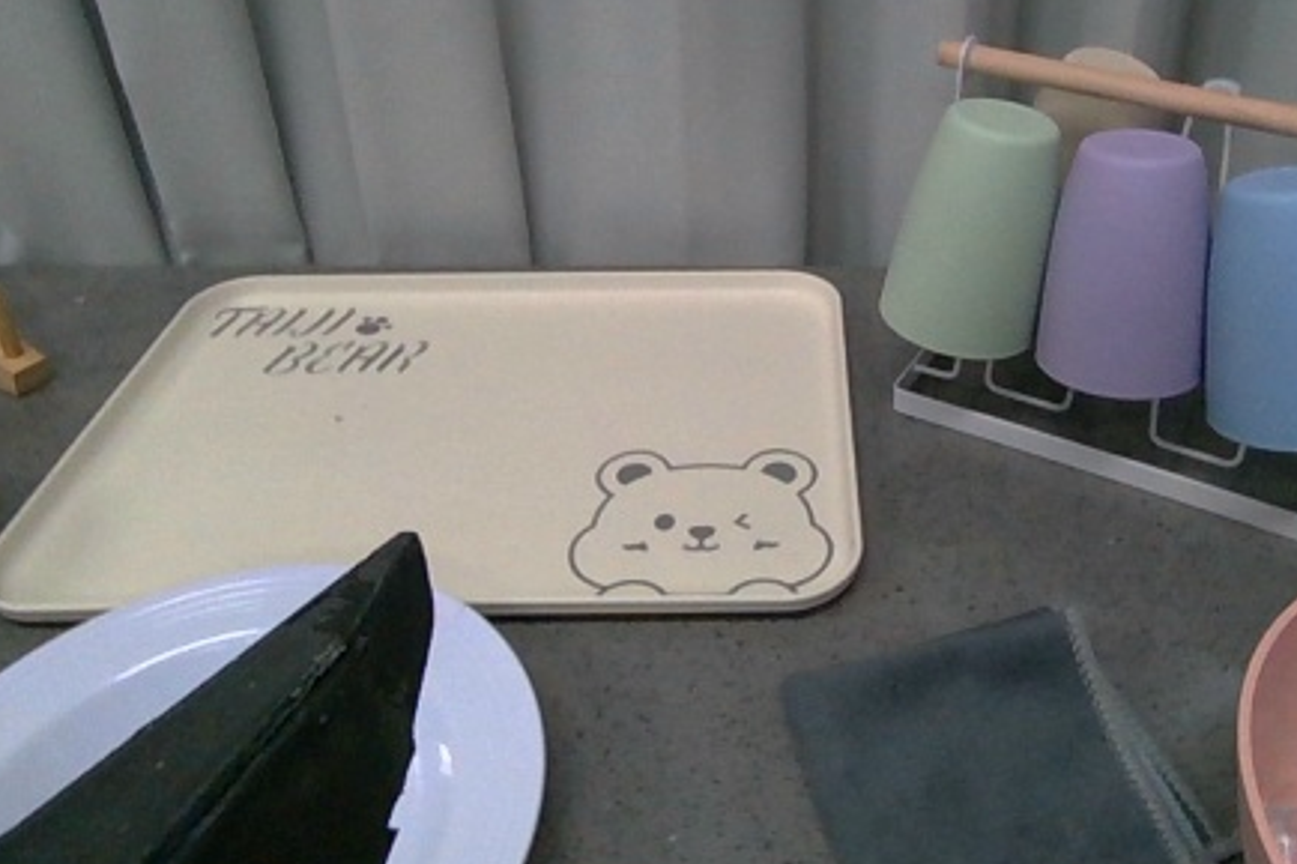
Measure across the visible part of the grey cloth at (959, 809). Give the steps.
Physical size ~ 12.2 cm
Edge pixels: (832, 848), (1159, 750)
Apparent size = sqrt((1159 - 832)**2 + (848 - 750)**2) = 341 px
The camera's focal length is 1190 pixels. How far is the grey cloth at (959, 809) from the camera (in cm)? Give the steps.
Distance from the camera = focal length * physical size / apparent size = 1190 * 12.2 / 341 = 42.6 cm
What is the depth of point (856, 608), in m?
0.51
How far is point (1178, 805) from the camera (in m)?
0.41
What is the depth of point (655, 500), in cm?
56.5
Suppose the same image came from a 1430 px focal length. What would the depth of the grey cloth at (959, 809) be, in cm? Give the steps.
Distance from the camera = focal length * physical size / apparent size = 1430 * 12.2 / 341 = 51.2 cm
